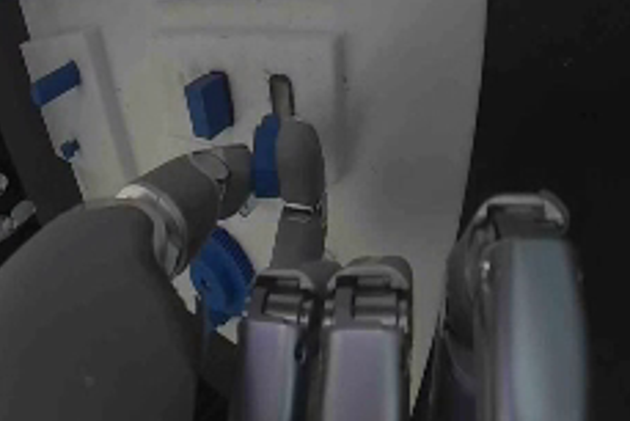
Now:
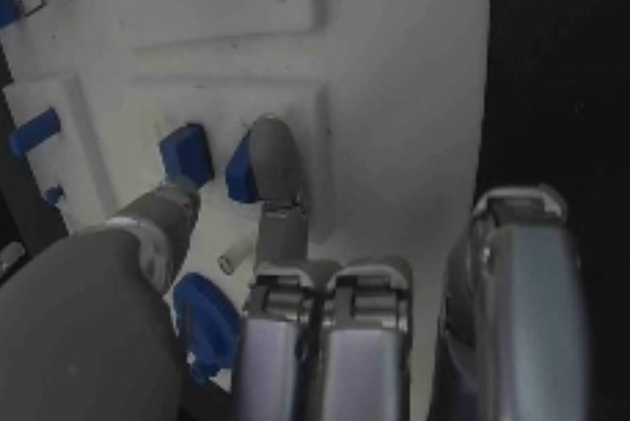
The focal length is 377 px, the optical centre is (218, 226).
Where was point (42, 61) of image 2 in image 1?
[63, 17]
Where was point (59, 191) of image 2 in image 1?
[74, 145]
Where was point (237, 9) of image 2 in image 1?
out of view
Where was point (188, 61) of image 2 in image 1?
[213, 14]
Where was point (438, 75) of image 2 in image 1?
[444, 29]
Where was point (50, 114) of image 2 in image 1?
[71, 67]
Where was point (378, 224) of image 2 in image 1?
[387, 167]
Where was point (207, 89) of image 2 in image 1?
[232, 38]
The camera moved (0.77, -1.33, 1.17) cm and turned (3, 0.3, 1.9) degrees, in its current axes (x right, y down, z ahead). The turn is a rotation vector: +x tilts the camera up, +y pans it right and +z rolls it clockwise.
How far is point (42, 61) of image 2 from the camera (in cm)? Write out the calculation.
Match in image 1: (63, 17)
Lens distortion: too large to triangulate
Depth by eye ≈ 27.4 cm
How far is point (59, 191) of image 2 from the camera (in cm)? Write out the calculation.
Match in image 1: (74, 145)
Lens distortion: too large to triangulate
Depth by eye ≈ 32.8 cm
